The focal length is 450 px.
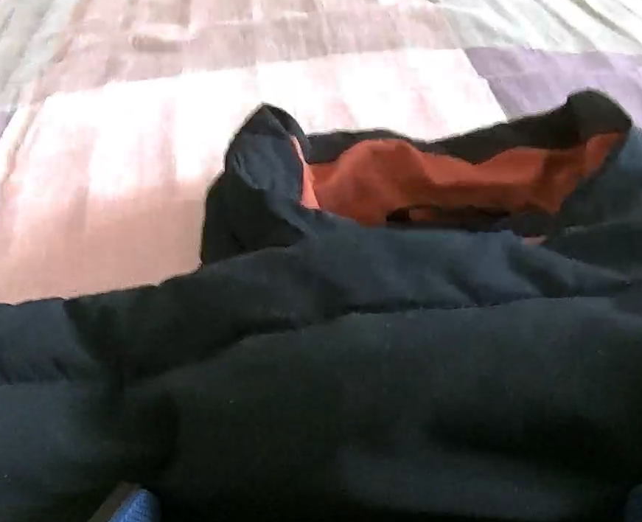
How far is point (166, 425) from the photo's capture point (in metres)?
0.10

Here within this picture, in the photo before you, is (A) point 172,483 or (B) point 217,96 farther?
(B) point 217,96

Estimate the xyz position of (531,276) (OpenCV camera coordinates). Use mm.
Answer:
(54, 3, 116)

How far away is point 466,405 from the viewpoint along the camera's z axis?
0.09 metres

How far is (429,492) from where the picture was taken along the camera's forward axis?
0.281 ft

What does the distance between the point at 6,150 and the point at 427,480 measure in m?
0.27

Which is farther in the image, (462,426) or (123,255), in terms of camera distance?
(123,255)

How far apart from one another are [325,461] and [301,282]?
4.1cm

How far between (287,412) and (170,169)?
0.16m

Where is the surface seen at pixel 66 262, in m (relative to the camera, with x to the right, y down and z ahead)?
(-0.112, -0.002, 0.191)

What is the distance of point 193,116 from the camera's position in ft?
0.78

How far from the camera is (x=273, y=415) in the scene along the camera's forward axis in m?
0.09

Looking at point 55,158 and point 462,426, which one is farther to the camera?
point 55,158

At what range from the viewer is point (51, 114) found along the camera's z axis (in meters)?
0.25

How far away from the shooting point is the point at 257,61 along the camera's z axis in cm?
26.8

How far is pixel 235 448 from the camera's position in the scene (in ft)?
0.30

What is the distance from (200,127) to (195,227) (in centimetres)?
6.4
